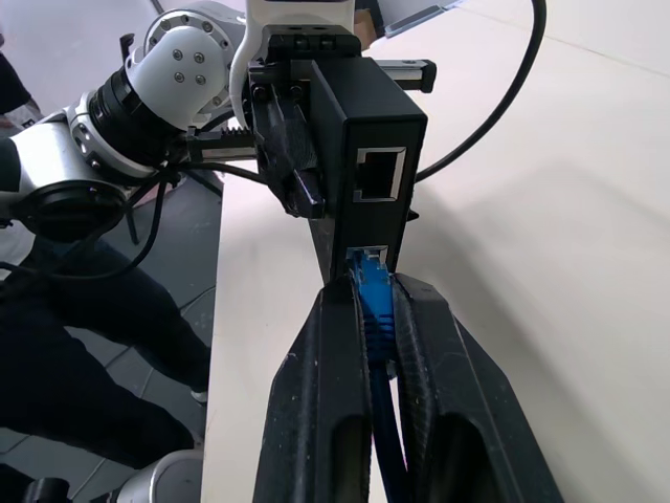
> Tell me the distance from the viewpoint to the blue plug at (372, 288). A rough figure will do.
9 cm
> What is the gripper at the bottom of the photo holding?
A blue cable connector
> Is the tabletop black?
No, the tabletop is a pale, off-white colour.
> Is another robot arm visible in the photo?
Yes, on the left
